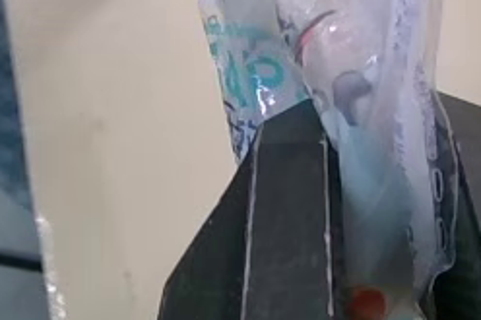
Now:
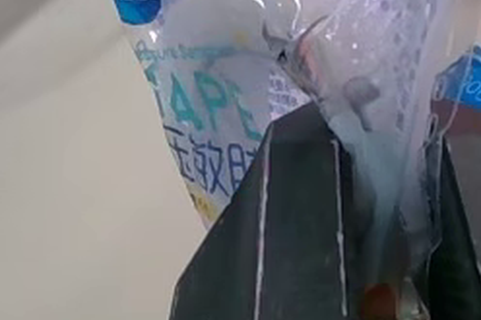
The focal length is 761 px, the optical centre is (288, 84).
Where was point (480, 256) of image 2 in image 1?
on the gripper
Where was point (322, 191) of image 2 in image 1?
on the gripper
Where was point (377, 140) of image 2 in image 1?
moved
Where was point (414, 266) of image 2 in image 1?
on the gripper
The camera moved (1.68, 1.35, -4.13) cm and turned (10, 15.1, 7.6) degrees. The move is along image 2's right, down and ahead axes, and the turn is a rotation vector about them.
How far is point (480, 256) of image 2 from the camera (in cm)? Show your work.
Same point in image 1: it moves with the camera, so can't triangulate
Estimated depth: about 6.3 cm
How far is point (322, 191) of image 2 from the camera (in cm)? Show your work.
Same point in image 1: it moves with the camera, so can't triangulate
Estimated depth: about 7.0 cm
